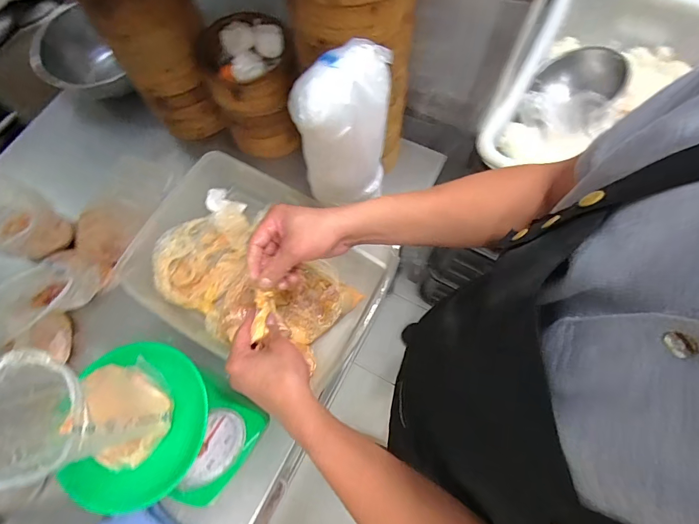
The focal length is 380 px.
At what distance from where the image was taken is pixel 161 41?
0.548m

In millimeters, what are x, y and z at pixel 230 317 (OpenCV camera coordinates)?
(-168, 79, 544)

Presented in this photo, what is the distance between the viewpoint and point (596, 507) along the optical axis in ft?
0.559

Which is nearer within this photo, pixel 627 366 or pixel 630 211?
pixel 627 366

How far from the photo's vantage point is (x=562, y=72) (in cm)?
74.1

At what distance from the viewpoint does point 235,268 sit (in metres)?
0.606

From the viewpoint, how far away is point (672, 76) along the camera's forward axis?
0.752m

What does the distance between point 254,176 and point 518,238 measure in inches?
15.87

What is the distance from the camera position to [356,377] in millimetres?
1498

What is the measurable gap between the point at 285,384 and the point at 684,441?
29.4 centimetres

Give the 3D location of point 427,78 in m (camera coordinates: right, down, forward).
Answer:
(0.118, -0.276, 0.577)

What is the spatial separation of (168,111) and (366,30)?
40.7 cm

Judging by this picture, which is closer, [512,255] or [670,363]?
[670,363]

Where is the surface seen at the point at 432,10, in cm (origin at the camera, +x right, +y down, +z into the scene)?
(10.6, -32.2, 49.2)

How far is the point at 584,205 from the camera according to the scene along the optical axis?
0.858ft

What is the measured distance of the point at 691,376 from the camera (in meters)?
0.158

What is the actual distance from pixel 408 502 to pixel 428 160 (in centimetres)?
55.9

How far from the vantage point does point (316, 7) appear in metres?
0.383

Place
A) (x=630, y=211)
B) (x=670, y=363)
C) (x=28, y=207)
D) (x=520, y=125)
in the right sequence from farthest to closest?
(x=520, y=125) → (x=28, y=207) → (x=630, y=211) → (x=670, y=363)

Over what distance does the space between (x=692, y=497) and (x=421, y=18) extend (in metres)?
0.546

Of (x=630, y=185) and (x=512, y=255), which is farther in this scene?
(x=512, y=255)

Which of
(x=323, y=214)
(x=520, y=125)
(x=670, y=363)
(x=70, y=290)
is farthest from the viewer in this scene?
(x=520, y=125)

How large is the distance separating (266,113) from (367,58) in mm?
267
